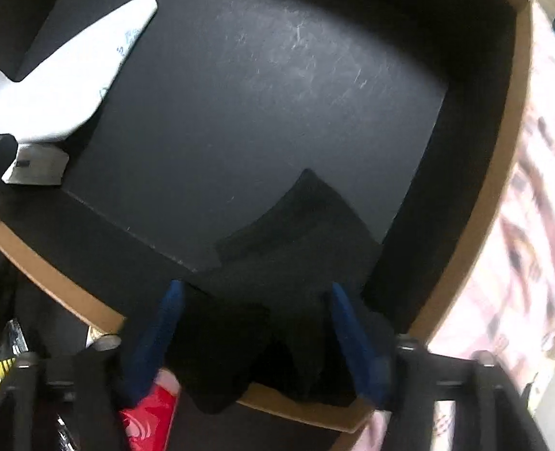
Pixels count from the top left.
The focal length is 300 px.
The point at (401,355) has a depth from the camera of 7.4 centimetres.
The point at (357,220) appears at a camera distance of 17.6 centimetres.
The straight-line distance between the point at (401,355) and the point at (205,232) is 13.2 centimetres.
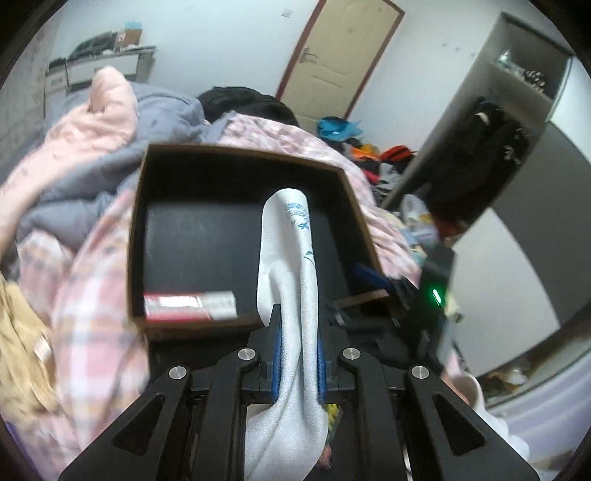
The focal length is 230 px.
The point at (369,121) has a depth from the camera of 209.9 centimetres.
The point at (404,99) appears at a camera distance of 166.7 centimetres.
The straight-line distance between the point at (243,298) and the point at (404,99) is 234.3 centimetres.
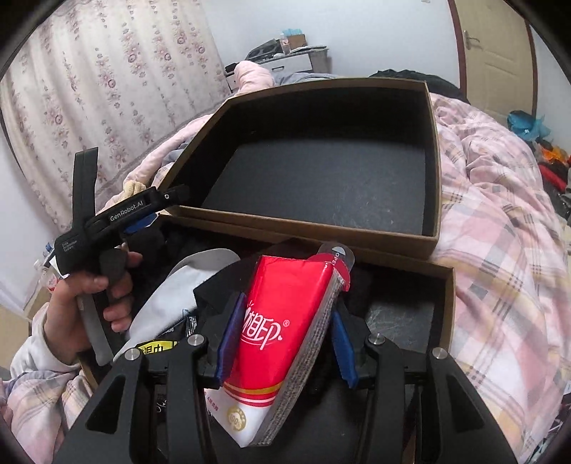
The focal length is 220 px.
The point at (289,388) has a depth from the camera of 8.3 centimetres.
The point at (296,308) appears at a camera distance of 9.6 centimetres.
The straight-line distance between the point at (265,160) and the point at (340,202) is 11.4 centimetres.
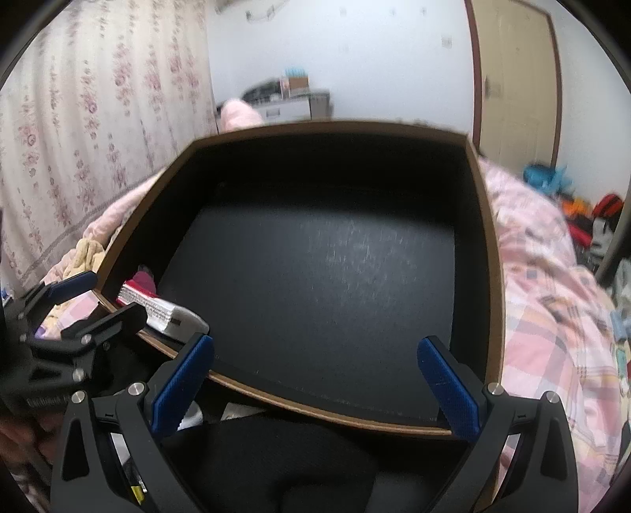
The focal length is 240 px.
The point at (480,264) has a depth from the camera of 14.1 centimetres.
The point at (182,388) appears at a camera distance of 7.2 centimetres.
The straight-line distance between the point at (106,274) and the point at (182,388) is 20.0 centimetres.
